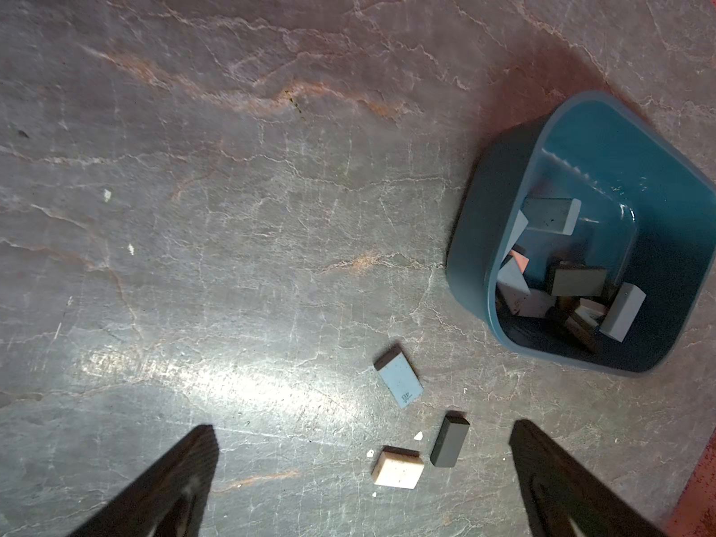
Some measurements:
<question>What's the actual width across the white eraser at <398, 470>? Report lengths in mm.</question>
<answer>29 mm</answer>
<question>So how far is the black eraser at <454, 428> from the blue-grey eraser at <398, 375>? Report lengths in mm.</question>
<answer>89 mm</answer>
